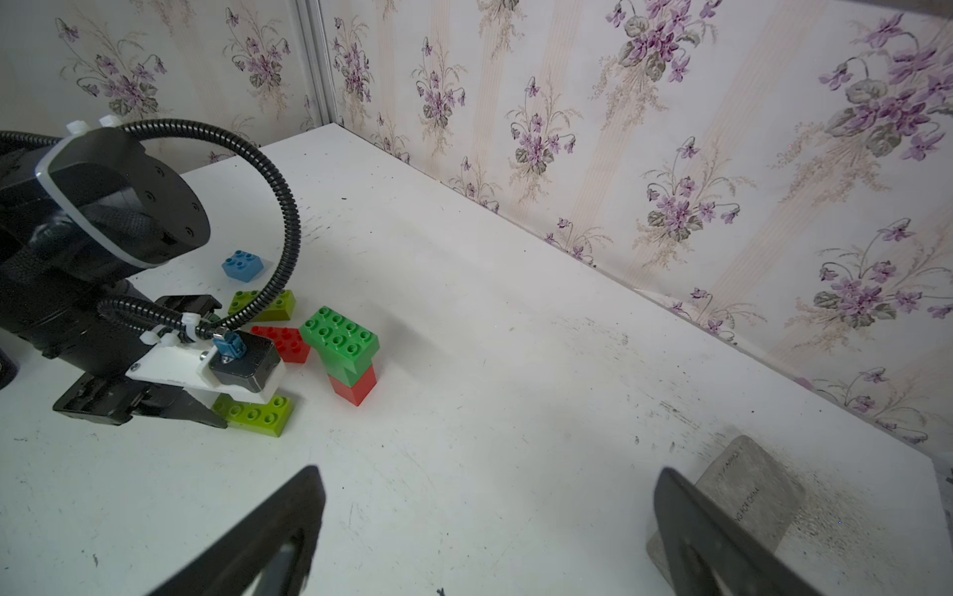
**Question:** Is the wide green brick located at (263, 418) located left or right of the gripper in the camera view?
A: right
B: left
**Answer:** B: left

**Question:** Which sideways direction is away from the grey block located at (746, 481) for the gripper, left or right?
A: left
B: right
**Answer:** A: left

